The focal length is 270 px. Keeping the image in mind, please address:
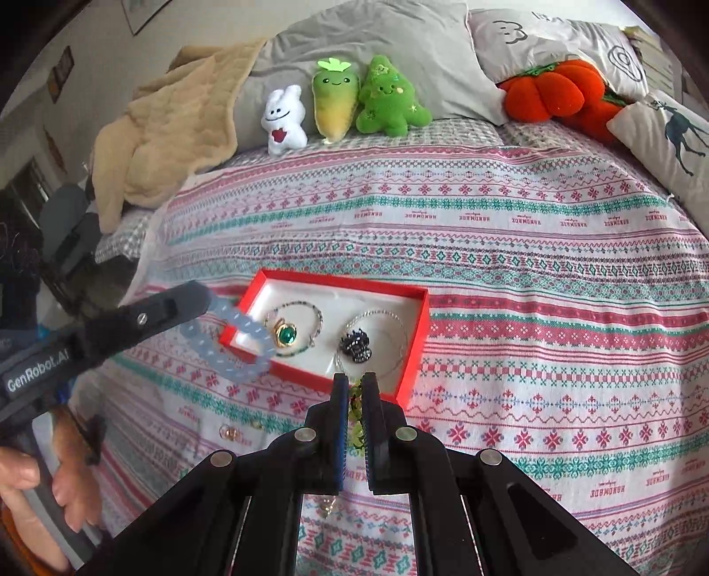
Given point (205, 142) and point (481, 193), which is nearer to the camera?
point (481, 193)

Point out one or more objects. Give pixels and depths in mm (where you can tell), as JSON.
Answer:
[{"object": "red box", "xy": [346, 282], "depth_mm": 243}, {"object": "pendant", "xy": [328, 505], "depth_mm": 182}, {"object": "blue bracelet", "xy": [235, 344]}, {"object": "green beaded bracelet", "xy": [356, 419]}, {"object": "patterned bedspread", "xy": [531, 355], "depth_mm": 201}, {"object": "green stone", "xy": [286, 335], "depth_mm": 233}]

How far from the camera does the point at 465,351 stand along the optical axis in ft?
0.755

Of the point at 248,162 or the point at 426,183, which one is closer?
the point at 426,183

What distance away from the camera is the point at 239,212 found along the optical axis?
0.447 m

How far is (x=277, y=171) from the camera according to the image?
17.70 inches

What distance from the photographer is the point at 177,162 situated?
0.658 meters

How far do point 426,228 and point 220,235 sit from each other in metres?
0.359

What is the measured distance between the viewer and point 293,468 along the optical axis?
6.4 cm

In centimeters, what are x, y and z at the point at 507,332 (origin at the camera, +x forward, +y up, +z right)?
(22.0, -1.9, 13.7)

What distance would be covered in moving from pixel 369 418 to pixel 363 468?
0.138 metres

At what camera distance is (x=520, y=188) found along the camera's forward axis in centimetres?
30.1

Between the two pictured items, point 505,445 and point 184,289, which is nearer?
point 184,289

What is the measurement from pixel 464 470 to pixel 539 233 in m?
0.324

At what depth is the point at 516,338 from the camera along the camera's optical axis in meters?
0.214

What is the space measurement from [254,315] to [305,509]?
0.632 ft

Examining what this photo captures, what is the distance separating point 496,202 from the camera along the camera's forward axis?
1.004ft

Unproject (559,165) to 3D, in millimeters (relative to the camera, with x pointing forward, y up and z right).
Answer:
(271, 211, 297)
